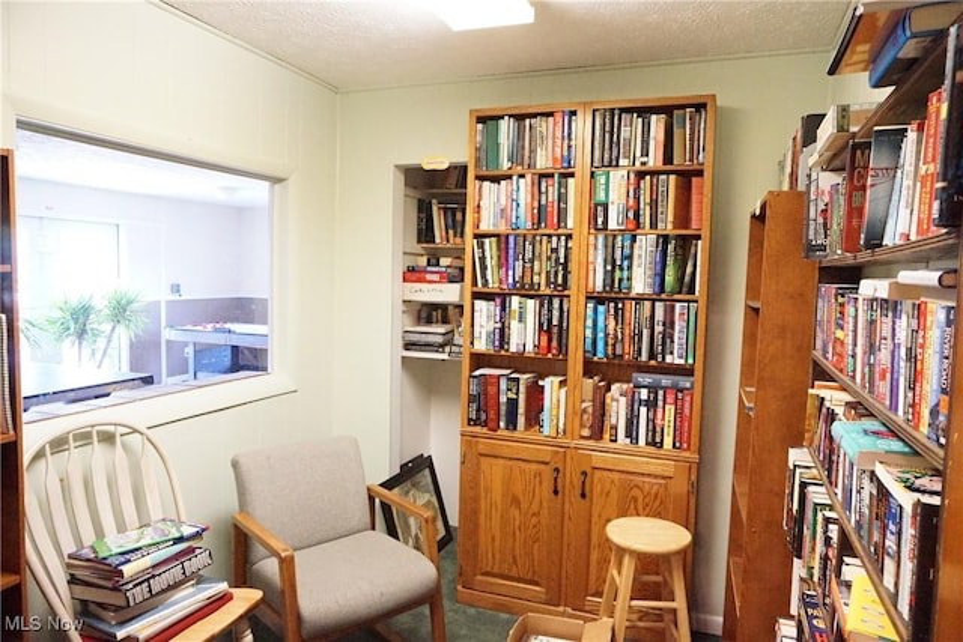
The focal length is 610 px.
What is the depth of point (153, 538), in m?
1.82
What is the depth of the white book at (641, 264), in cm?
249.1
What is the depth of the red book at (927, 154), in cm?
92.8
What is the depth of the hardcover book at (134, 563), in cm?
169.2
